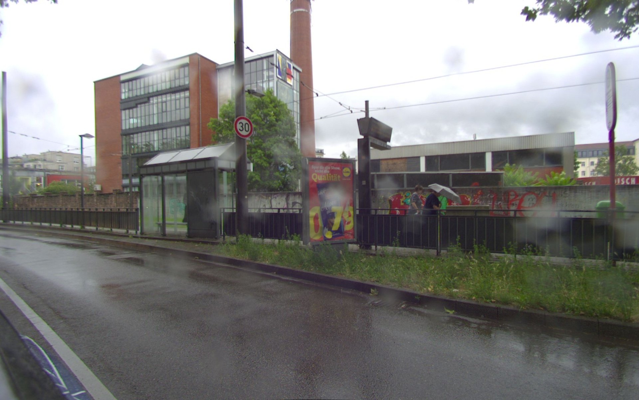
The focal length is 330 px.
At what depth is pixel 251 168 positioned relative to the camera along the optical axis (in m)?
11.8

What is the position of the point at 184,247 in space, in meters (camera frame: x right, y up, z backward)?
(-3.92, -1.43, -10.02)

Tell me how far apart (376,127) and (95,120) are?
50.4 m

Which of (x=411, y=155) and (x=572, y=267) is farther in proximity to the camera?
(x=411, y=155)

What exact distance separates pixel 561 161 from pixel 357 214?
18179 millimetres

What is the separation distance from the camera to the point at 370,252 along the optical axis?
7.79m

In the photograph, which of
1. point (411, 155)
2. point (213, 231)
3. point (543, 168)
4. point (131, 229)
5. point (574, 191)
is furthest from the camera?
point (411, 155)

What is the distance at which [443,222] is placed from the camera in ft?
23.3

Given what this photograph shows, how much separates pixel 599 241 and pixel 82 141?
1957 centimetres

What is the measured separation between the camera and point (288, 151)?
32.8 m

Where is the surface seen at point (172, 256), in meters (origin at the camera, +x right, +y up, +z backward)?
(-4.14, -1.63, -9.69)

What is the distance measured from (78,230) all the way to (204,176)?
987 centimetres

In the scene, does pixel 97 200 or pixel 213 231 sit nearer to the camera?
pixel 213 231

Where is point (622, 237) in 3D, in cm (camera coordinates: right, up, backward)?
(527, -64, -568)

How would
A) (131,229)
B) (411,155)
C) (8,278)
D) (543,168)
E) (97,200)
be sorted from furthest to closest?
(97,200)
(411,155)
(543,168)
(131,229)
(8,278)

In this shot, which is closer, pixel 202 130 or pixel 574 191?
pixel 574 191

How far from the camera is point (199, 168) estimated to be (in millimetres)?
10903

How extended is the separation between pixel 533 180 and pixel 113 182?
4683cm

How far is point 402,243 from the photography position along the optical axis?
733 cm

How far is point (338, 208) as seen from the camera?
744 cm

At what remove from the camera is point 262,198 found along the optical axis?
21.4 metres

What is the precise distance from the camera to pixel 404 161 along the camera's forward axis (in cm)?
2352

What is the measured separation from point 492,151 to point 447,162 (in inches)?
106
